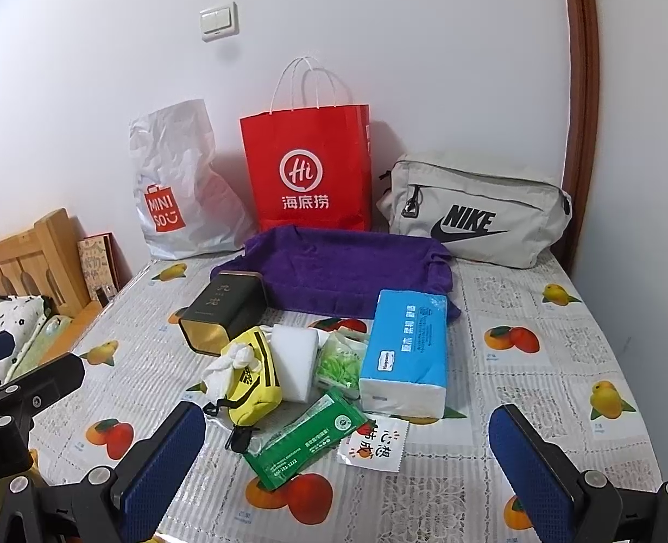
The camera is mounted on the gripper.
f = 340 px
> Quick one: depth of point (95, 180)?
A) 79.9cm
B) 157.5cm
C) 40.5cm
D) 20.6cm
A)
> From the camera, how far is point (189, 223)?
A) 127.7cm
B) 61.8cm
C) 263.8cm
B)
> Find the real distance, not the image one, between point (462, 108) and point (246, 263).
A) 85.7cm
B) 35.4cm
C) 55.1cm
C)
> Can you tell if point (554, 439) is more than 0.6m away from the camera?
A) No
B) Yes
A)
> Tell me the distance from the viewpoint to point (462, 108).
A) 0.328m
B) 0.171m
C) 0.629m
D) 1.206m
C)
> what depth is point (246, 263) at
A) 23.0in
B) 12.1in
A)
